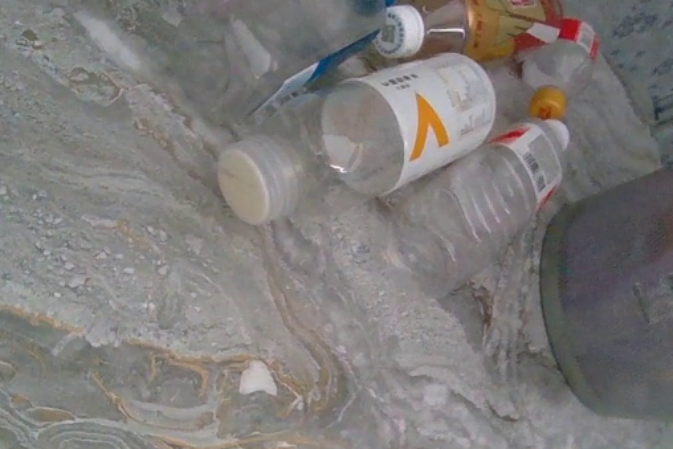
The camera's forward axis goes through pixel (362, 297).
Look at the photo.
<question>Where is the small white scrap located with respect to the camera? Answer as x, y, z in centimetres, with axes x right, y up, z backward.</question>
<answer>(-5.4, -4.2, -26.9)</answer>
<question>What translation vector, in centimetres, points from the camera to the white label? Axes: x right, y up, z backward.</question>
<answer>(5.4, 11.0, -30.0)</answer>
